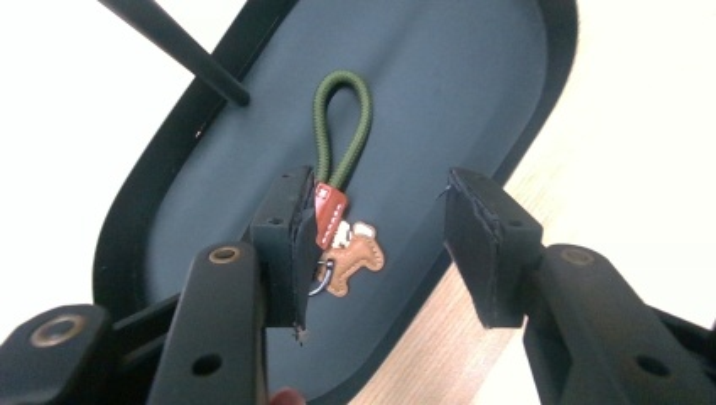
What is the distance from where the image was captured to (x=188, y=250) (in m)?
0.212

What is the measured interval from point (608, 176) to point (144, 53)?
0.272 metres

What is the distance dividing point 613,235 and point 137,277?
26.5 cm

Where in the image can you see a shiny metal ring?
(318,279)

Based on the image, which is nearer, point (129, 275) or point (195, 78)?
point (195, 78)

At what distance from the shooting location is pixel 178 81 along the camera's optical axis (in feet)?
0.705

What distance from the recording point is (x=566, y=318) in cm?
6.1

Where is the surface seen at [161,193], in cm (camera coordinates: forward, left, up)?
(20.9, 11.3, 0.5)

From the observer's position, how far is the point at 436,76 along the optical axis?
0.204m

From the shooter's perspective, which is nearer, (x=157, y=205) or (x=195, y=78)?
(x=195, y=78)

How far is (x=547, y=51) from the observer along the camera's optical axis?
200 mm

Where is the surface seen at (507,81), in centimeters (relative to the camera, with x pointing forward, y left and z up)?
(20.1, -8.2, 6.7)

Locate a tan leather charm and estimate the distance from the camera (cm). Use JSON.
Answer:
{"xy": [358, 257], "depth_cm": 19.9}

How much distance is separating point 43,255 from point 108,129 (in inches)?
3.33

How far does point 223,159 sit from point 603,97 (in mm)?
212

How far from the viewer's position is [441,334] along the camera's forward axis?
197mm

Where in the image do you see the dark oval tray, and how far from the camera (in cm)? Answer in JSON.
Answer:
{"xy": [471, 93], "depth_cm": 20.2}

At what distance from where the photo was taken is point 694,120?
19.1 cm

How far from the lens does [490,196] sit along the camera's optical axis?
0.296 ft
